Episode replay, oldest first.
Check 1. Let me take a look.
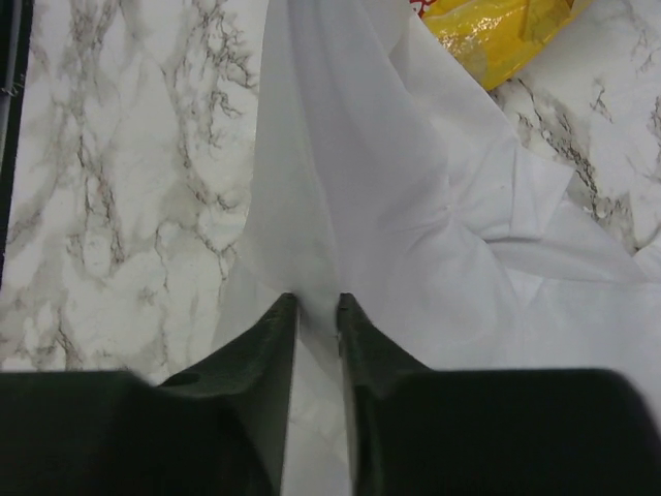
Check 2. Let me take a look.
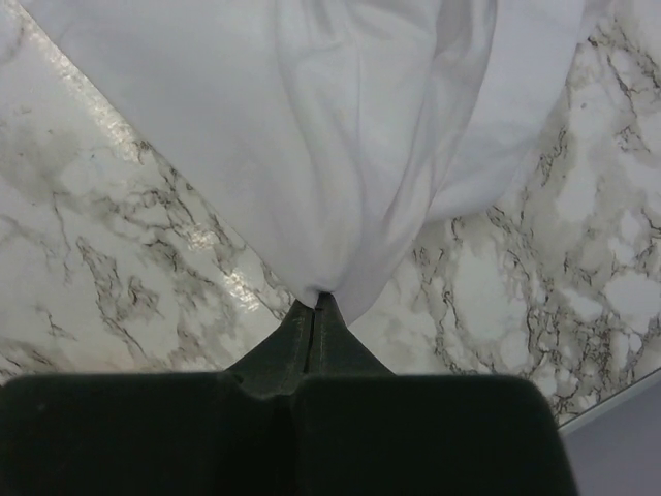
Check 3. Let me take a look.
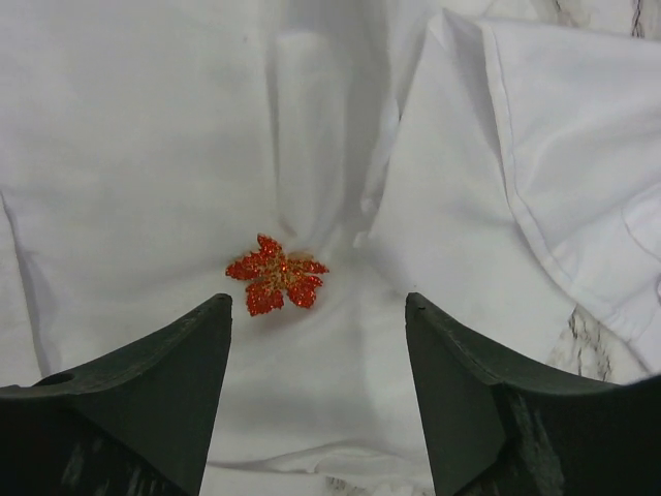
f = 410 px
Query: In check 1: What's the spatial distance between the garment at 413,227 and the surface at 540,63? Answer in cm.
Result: 16.9
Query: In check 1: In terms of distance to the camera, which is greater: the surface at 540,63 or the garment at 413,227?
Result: surface at 540,63
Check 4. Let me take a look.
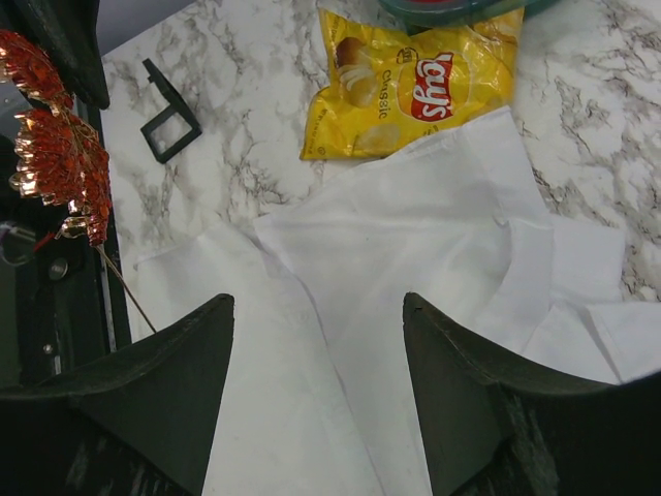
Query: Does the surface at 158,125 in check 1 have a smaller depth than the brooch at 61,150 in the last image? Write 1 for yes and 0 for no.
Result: 0
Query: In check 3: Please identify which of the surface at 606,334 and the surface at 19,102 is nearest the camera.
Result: surface at 19,102
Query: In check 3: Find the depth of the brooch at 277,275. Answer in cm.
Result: 18.6
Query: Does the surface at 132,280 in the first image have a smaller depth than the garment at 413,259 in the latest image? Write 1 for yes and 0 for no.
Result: 1
